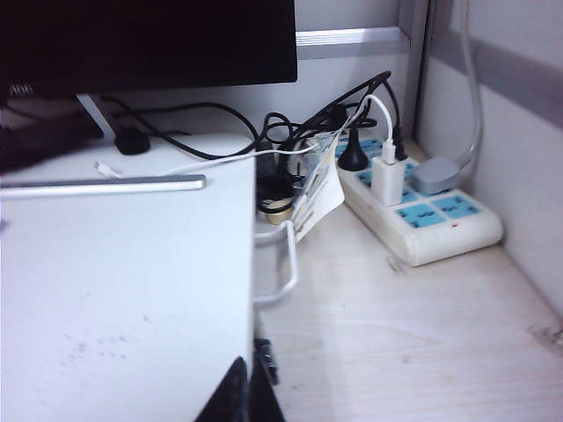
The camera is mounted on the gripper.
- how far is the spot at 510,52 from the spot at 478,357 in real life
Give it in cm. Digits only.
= 25.8
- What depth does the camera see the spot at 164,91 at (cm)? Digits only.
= 53.1
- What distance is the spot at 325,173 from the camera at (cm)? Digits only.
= 35.1
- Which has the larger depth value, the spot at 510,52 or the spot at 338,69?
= spot at 338,69
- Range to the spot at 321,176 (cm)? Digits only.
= 36.5
